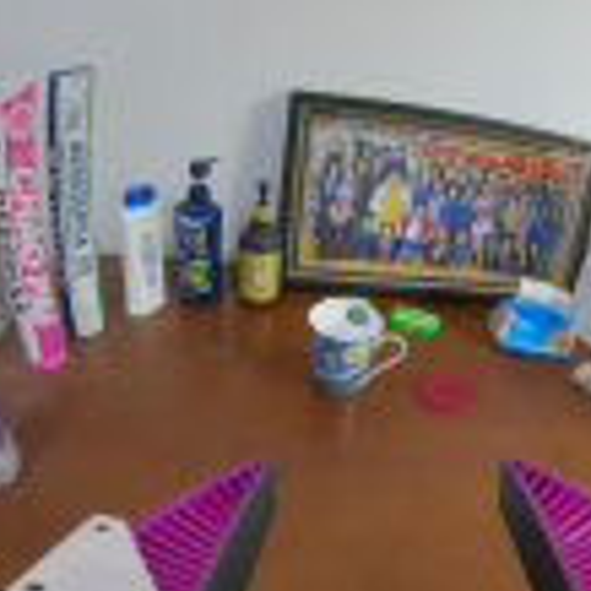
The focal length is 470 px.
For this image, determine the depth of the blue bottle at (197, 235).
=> around 28.4 inches
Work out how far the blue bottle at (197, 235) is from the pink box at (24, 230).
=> around 11.1 inches
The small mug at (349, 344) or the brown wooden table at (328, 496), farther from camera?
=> the small mug
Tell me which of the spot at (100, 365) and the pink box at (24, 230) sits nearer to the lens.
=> the pink box at (24, 230)
